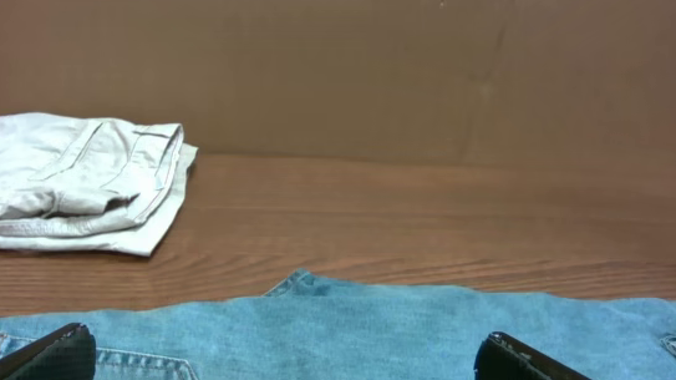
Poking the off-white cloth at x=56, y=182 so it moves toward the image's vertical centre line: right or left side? left
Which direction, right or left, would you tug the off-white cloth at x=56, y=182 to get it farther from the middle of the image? left
